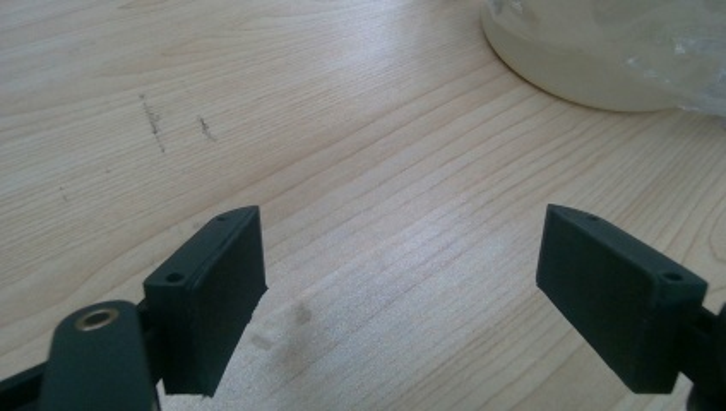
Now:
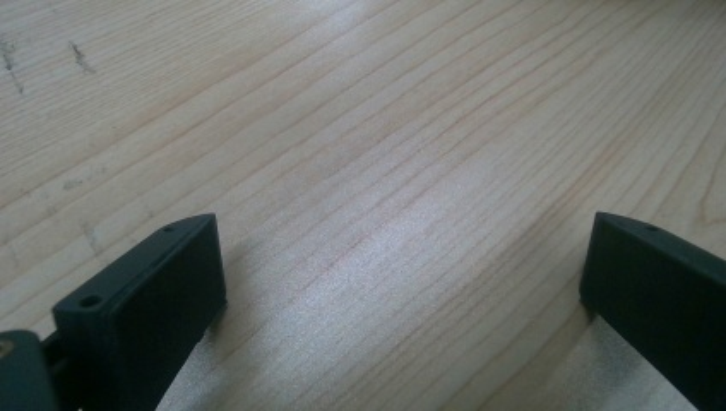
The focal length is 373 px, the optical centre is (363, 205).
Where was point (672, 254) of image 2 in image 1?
on the gripper
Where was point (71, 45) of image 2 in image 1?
[199, 118]
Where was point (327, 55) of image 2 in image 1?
[390, 142]
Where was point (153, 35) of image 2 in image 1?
[259, 115]
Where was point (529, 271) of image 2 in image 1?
[537, 323]
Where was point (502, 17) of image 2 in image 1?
[525, 123]
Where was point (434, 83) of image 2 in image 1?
[470, 170]
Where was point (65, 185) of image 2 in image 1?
[194, 225]
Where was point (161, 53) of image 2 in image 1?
[265, 130]
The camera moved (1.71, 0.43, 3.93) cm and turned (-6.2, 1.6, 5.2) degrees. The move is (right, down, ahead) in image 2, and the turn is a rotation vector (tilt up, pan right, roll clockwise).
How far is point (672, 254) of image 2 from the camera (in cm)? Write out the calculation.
Same point in image 1: it moves with the camera, so can't triangulate
Estimated depth ≈ 6.5 cm
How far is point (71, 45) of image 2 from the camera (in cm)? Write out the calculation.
Same point in image 1: (199, 118)
Lens distortion: small
Corrected for the turn = (199, 118) rotated by (6.2, -1.6, -5.2) degrees = (172, 89)
Shift in x = 172 - 71 = 101 px
Pixels from centre = 172 - 363 = -191 px
Depth = (focal length * move right - pixels from centre * move ahead) / shift = (373 * 1.71 - (-191) * 3.93) / 101 = (637.83 - (-750.63)) / 101 = 1388.46 / 101 = 13.7 cm
